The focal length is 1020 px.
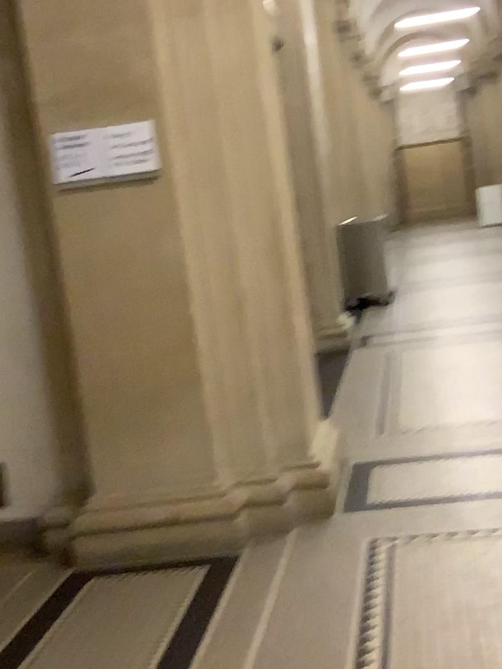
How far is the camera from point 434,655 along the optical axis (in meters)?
3.11

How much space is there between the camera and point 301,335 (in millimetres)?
4821

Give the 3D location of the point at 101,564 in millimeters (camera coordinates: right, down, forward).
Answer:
(-618, 953, 4322)

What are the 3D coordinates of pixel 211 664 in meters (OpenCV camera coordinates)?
(-0.12, 1.04, 3.28)

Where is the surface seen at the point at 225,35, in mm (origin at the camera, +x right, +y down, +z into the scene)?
(-113, -1306, 4405)

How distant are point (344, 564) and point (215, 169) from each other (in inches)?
68.3

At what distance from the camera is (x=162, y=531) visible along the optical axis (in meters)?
4.35

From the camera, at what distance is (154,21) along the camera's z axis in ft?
13.7

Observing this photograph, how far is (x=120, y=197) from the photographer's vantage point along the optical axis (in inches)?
166

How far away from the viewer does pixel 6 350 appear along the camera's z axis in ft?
15.4

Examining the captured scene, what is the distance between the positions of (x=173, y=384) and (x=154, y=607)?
37.2 inches

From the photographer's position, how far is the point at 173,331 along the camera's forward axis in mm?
4290

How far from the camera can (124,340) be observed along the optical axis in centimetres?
429

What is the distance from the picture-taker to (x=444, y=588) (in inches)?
142

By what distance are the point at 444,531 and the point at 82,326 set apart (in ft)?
5.67
